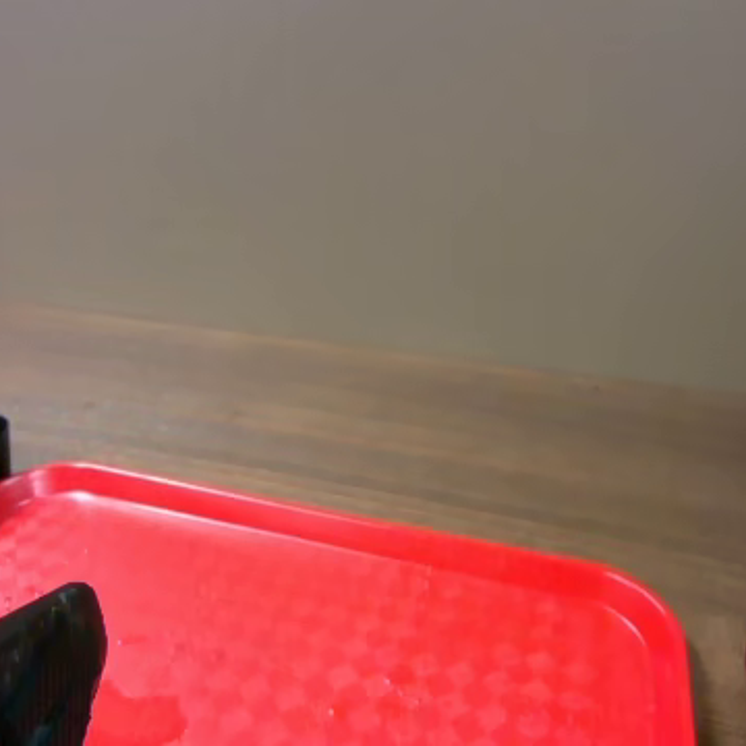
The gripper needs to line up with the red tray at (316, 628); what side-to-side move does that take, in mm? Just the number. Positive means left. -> 57
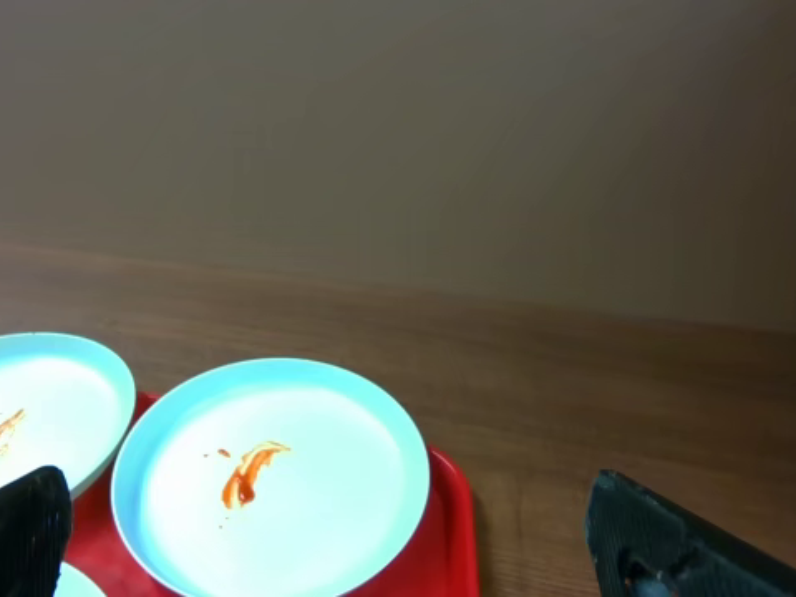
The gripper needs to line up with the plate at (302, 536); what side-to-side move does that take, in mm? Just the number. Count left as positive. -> 15
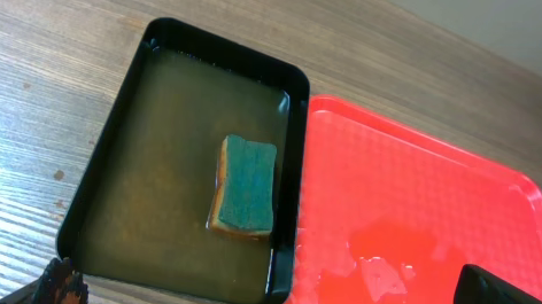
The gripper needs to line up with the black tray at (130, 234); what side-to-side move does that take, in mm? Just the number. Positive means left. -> 120
